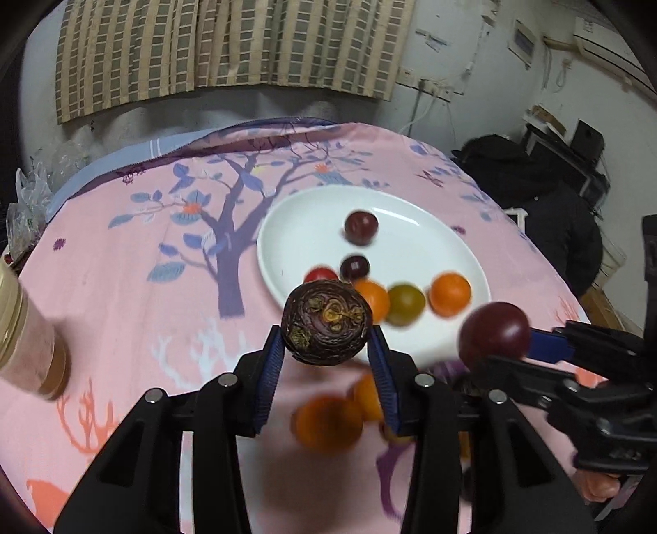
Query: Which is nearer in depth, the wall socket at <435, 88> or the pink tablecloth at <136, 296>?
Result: The pink tablecloth.
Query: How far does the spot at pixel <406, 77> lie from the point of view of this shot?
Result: About 856 mm.
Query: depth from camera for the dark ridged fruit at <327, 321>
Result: About 108 mm.
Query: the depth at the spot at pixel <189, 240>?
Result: About 258 mm.
